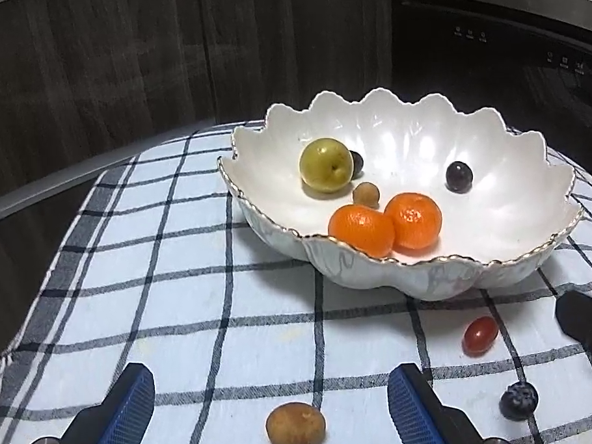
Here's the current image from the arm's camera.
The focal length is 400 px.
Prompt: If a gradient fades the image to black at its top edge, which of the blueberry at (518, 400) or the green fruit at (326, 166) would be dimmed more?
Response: the green fruit

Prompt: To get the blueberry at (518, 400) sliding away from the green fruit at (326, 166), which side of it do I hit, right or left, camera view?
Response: left

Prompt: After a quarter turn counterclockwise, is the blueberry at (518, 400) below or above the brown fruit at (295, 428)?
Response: above

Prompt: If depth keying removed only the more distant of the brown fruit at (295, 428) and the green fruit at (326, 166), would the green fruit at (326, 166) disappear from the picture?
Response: yes

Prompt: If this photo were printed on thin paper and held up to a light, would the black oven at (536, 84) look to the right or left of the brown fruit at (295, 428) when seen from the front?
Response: right

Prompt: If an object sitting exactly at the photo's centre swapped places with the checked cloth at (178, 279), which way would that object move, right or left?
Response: left

